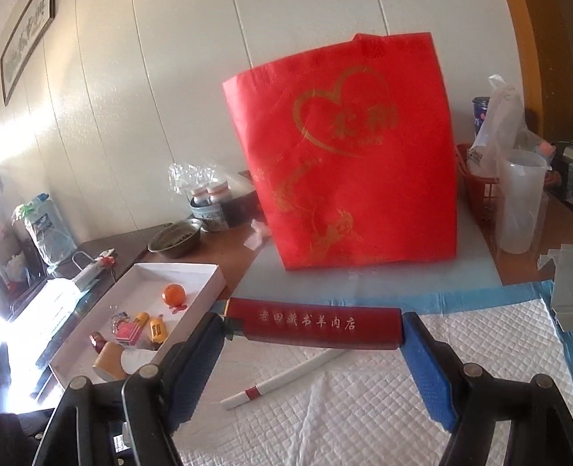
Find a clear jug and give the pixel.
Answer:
(520, 203)

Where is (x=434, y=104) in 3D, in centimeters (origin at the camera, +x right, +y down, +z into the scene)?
(15.1, -13.6, 23.1)

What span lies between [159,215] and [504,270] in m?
1.167

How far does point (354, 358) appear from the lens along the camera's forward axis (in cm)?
25.9

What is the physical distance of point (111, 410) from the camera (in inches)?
2.14

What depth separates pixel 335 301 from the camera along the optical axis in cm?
34.2

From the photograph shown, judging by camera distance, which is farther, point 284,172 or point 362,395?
point 284,172

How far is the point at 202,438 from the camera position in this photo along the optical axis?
21.3 centimetres

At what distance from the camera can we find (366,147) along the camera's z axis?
0.280m

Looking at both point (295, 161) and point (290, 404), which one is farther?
point (295, 161)

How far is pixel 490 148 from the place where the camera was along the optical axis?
0.350 meters

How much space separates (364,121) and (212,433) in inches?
14.35

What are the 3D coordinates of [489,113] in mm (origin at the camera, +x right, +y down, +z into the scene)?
(361, -222, 357)

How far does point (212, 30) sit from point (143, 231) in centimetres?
83.1

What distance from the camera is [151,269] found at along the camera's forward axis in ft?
1.678

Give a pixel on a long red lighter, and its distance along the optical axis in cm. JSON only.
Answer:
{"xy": [315, 323], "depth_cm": 10.9}

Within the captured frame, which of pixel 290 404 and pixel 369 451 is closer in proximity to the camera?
pixel 369 451

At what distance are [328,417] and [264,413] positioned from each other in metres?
0.066

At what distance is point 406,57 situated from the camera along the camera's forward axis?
8.42 inches
